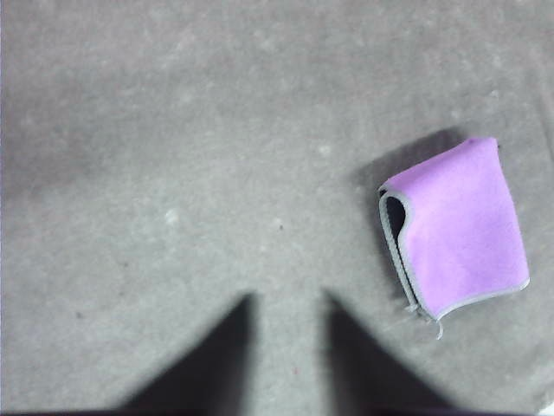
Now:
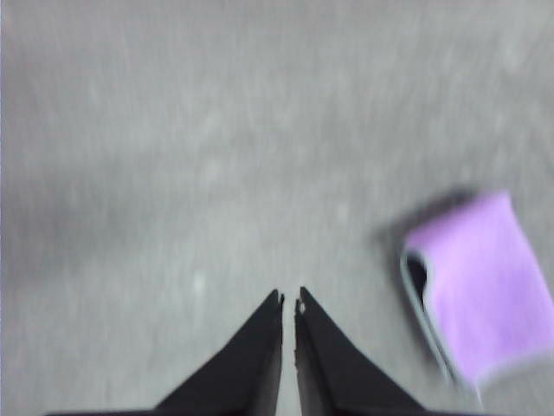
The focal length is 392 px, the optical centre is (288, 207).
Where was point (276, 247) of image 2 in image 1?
[253, 182]
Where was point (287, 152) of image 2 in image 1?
[269, 79]
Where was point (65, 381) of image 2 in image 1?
[33, 309]
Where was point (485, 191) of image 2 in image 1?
[472, 137]
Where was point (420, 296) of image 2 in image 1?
[395, 236]
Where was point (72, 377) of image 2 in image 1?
[40, 305]
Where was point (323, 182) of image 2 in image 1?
[306, 115]
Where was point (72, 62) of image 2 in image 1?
out of view
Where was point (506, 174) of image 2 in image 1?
[497, 116]
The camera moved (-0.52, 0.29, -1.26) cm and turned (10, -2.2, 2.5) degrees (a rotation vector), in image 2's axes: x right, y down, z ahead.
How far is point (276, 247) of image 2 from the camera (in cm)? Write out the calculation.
Same point in image 1: (253, 182)
Lens distortion: small
With the camera's turn undone = (253, 182) rotated by (-10, 2.2, -2.5) degrees = (268, 252)
Disparity in x = 268 - 276 = -8 px, too small to triangulate
Estimated depth ≈ 30.9 cm
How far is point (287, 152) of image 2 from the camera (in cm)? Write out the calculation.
Same point in image 1: (269, 79)
Lens distortion: small
With the camera's turn undone = (269, 79) rotated by (-10, 2.2, -2.5) degrees = (281, 152)
Disparity in x = 281 - 287 = -6 px, too small to triangulate
Estimated depth ≈ 32.6 cm
